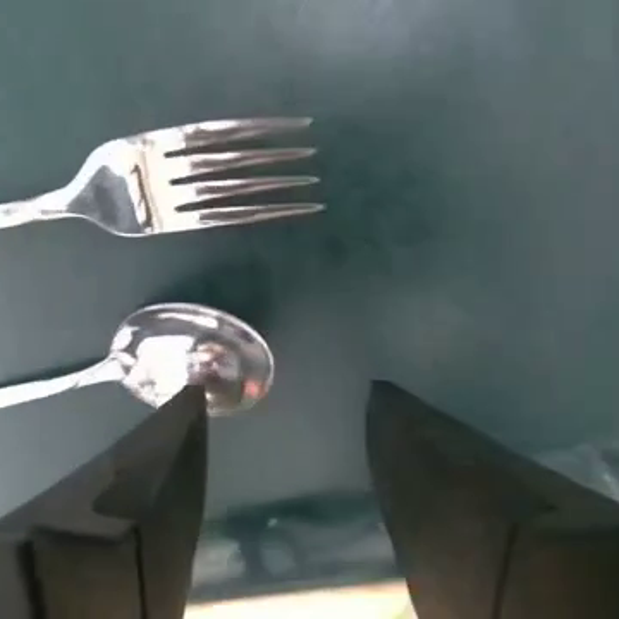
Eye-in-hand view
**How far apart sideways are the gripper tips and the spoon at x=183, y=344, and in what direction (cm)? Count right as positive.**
-2.3

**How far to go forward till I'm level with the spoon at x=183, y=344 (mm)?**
40

